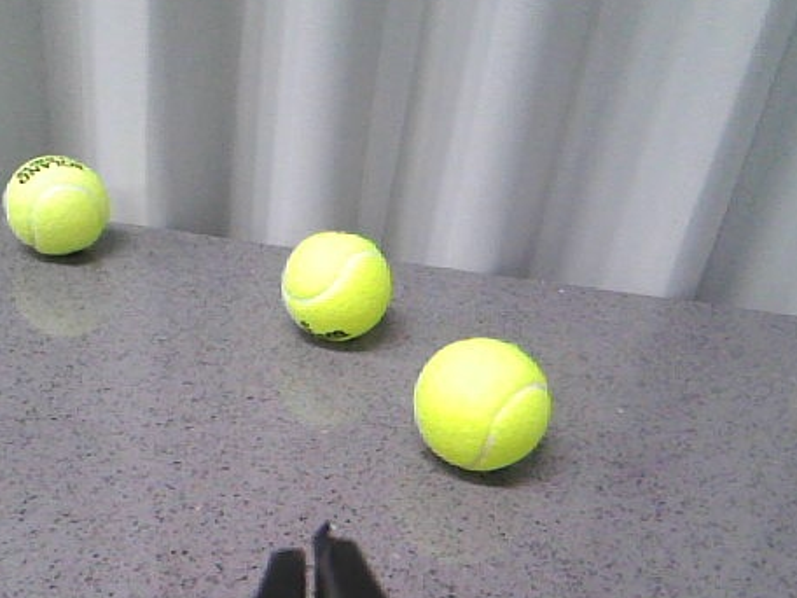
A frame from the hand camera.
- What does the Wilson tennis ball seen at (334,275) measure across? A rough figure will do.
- 0.07 m
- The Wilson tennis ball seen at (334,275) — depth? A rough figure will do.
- 0.50 m
